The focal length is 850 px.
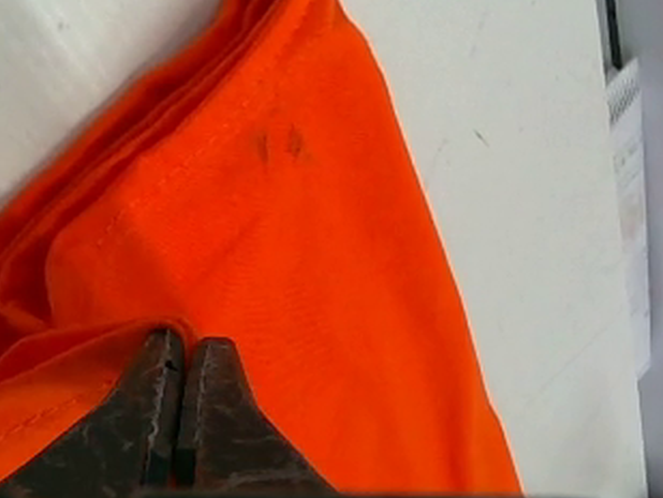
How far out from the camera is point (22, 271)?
0.563ft

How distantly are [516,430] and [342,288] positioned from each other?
0.749 ft

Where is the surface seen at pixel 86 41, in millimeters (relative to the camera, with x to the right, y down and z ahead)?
(-52, -44, 173)

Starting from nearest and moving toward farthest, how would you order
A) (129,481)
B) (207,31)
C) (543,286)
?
1. (129,481)
2. (207,31)
3. (543,286)

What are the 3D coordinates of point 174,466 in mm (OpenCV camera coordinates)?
(-17, 24, 92)

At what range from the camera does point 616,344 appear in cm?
54.8

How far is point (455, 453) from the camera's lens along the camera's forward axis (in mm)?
384

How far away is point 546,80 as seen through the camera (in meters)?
0.34

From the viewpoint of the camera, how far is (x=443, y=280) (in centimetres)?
31.5

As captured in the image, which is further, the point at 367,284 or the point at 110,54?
the point at 367,284

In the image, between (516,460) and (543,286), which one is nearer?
(543,286)

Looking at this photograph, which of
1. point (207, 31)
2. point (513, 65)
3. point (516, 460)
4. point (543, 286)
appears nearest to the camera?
point (207, 31)

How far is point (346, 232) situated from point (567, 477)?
0.38 meters

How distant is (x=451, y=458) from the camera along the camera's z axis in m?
0.39

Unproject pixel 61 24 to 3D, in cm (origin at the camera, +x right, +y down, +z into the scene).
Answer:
(-5.5, -4.6, 16.7)

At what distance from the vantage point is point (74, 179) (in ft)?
0.59

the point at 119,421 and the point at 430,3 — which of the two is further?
the point at 430,3

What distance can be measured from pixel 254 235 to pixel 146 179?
4.8 centimetres

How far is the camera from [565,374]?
49.2cm

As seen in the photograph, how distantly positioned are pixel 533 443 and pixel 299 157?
0.32 metres

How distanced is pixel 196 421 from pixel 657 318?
23.08 inches

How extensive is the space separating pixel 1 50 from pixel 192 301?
8.6 cm

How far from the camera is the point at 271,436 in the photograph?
0.316ft
